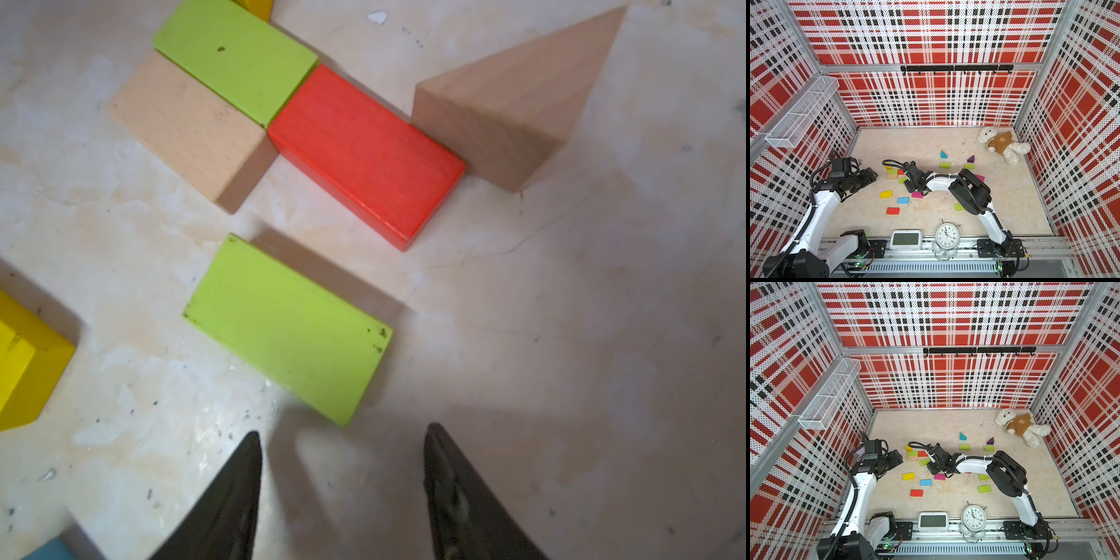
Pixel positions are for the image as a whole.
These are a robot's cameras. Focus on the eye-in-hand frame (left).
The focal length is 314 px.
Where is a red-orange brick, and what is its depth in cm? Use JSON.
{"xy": [366, 153], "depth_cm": 9.9}
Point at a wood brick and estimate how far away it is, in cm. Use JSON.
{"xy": [188, 125], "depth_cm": 11.0}
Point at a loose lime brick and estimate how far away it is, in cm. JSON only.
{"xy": [289, 328], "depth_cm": 9.5}
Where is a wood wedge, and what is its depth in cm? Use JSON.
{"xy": [504, 107], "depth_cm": 8.1}
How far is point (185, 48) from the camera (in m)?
0.115
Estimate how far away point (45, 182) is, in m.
0.133
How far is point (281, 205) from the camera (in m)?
0.116
